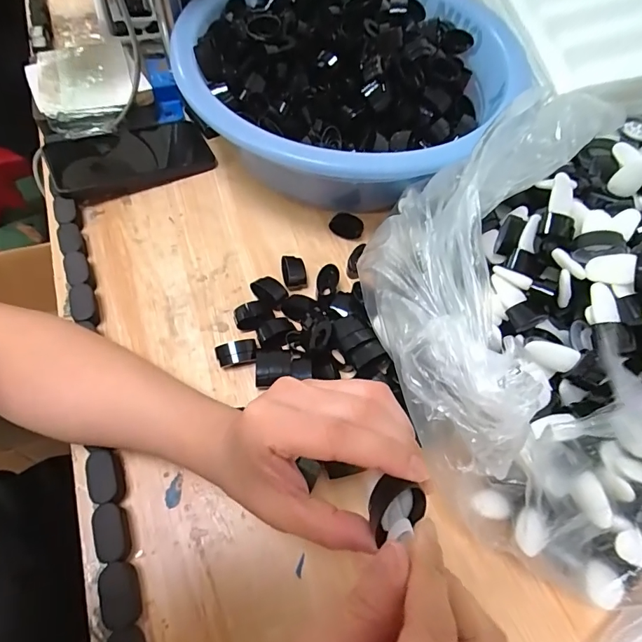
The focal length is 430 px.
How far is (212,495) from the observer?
313 mm

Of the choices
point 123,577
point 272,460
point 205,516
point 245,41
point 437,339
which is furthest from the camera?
point 245,41

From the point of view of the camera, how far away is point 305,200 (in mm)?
463

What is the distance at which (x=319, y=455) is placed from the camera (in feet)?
0.62

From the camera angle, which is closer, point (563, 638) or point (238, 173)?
point (563, 638)

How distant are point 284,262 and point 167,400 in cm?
18.7

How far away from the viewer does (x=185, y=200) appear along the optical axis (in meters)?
0.47

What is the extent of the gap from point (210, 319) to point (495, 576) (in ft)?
0.98

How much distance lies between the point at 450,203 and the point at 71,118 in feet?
1.36

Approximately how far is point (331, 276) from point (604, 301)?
21.6 cm

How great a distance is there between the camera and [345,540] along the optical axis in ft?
0.65

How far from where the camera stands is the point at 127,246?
428mm

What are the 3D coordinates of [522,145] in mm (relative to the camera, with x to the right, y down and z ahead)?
(155, -135, 330)

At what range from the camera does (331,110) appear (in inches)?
17.65

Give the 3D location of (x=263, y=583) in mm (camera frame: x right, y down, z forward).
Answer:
(-39, 177, 291)

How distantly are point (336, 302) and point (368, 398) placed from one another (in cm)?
19.2

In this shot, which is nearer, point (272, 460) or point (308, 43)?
point (272, 460)

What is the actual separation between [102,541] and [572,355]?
34.2cm

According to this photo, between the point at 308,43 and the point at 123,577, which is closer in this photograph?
the point at 123,577

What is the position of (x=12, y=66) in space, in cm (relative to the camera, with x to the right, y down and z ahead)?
(-48.8, -40.3, 68.1)

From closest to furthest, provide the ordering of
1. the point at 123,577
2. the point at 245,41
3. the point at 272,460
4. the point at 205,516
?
the point at 272,460 < the point at 123,577 < the point at 205,516 < the point at 245,41

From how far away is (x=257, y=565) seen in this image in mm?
295

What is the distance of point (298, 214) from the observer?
1.513 ft
